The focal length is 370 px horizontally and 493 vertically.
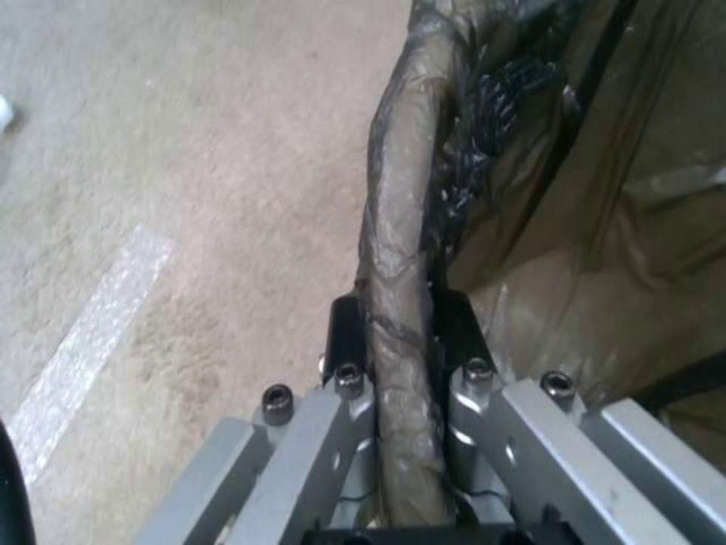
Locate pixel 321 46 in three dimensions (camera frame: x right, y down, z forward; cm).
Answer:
(-4.1, -18.3, 38.5)

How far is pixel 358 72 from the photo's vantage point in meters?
0.378

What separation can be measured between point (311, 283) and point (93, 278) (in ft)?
0.614

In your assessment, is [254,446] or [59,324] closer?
[254,446]

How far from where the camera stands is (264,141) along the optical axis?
0.353 meters

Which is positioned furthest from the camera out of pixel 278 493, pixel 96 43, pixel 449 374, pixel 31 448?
pixel 96 43

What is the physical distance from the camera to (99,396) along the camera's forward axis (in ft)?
0.957

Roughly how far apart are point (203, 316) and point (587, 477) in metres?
0.300

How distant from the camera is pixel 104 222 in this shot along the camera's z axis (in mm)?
328

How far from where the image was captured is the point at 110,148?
34.8 cm

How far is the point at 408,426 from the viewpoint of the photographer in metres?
0.097

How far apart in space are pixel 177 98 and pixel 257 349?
21.1 cm

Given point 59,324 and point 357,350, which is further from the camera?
point 59,324

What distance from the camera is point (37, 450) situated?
284 mm

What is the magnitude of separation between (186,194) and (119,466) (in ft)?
0.580

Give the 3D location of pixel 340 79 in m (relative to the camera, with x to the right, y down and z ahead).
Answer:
(-0.019, -0.152, 0.374)

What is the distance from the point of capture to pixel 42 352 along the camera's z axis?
0.298 m

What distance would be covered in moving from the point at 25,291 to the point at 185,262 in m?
0.135

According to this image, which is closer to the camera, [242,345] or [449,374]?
[449,374]

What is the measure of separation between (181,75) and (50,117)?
0.415 ft

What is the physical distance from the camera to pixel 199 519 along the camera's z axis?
69 mm

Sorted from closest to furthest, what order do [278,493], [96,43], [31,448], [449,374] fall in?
[278,493], [449,374], [31,448], [96,43]

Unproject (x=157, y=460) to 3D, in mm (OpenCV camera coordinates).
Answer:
(-158, 106, 287)
